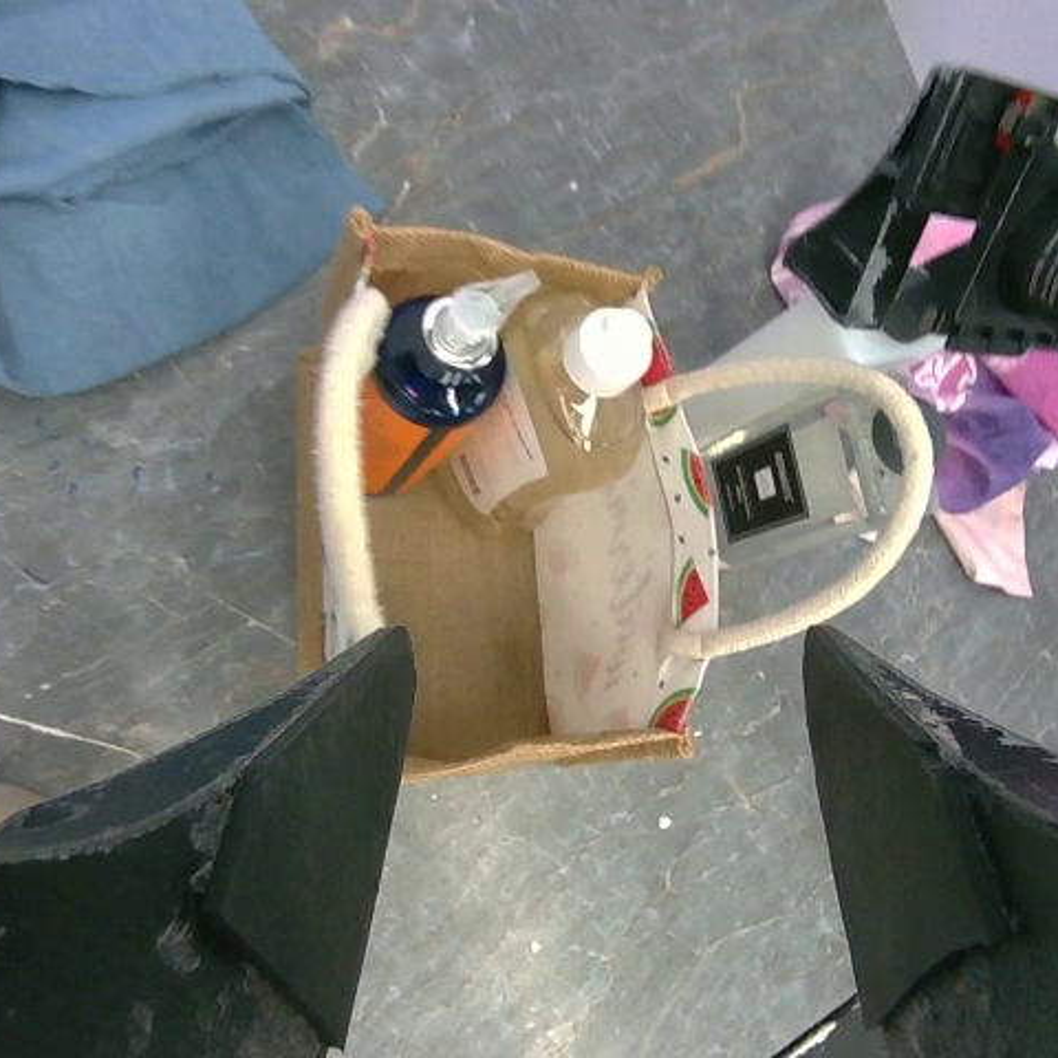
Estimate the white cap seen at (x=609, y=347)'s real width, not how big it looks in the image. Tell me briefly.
Somewhere near 1.4 inches.
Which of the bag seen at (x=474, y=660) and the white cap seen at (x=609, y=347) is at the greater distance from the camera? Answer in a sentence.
The bag is farther.
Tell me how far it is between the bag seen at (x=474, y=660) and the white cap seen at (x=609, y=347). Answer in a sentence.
My estimate is 8.2 inches.
